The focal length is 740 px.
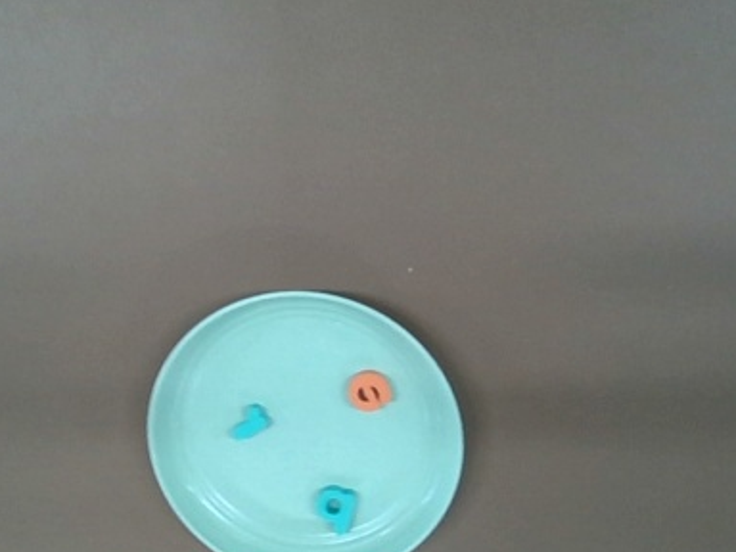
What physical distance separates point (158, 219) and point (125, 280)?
0.154ft

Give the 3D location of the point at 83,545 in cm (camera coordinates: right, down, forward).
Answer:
(-20.9, 19.8, 51.3)

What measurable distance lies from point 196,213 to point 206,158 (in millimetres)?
35

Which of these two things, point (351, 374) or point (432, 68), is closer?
point (432, 68)

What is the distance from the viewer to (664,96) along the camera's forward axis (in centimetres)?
42.9

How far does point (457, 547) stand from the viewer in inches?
19.37

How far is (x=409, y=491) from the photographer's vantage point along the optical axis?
478 mm

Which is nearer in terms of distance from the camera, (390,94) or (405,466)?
(390,94)

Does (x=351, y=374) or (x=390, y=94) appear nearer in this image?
(x=390, y=94)

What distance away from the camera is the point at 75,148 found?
455 mm

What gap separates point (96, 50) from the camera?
1.450ft

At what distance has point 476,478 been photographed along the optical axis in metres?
0.481

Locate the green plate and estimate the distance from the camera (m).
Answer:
[198, 482], 0.486 m

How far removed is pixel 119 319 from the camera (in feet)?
1.559

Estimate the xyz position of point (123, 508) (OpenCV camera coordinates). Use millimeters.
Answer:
(-174, 166, 505)

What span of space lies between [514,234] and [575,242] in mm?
35

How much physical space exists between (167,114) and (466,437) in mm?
274

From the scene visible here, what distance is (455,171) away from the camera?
1.456ft
